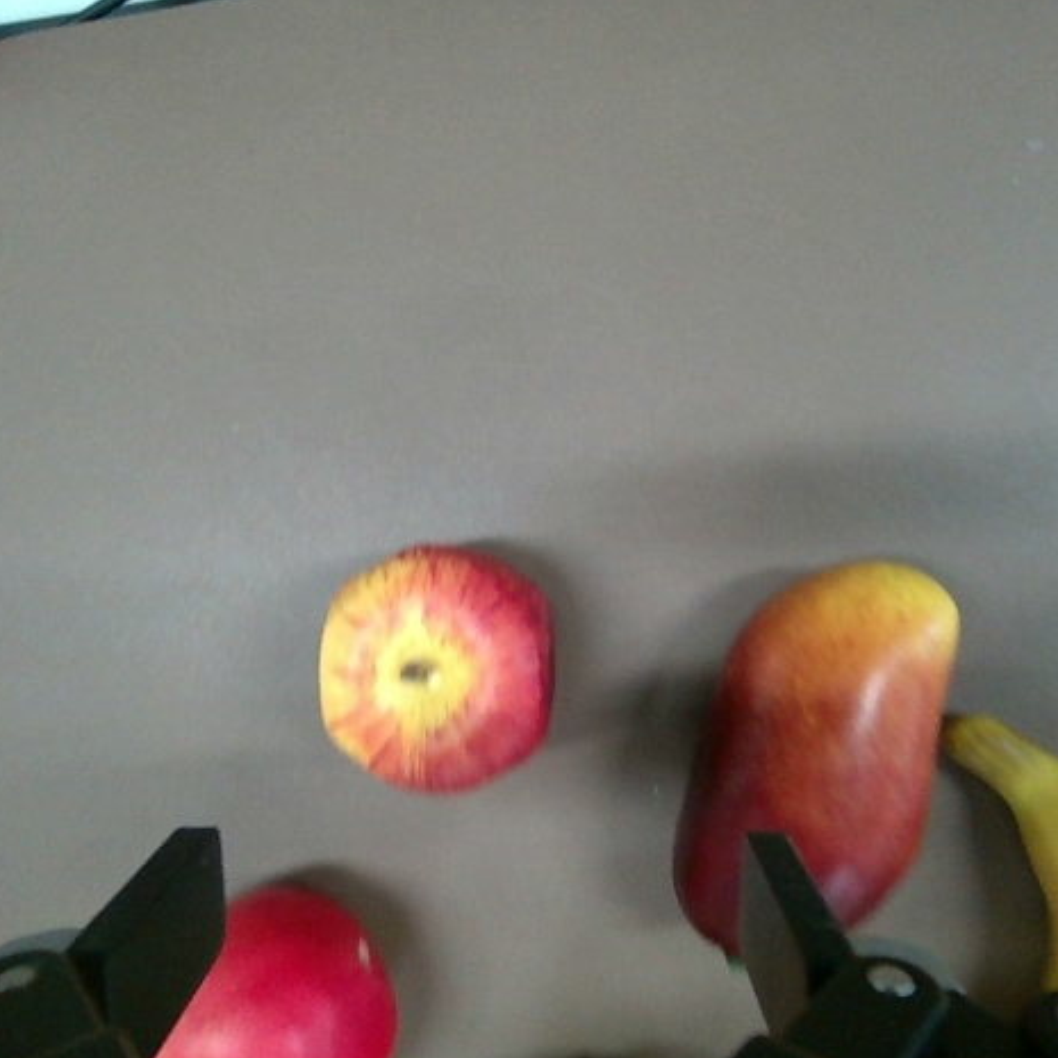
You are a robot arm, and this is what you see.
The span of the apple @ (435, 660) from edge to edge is 0.06 m.
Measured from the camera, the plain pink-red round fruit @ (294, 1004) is 0.24 m away.
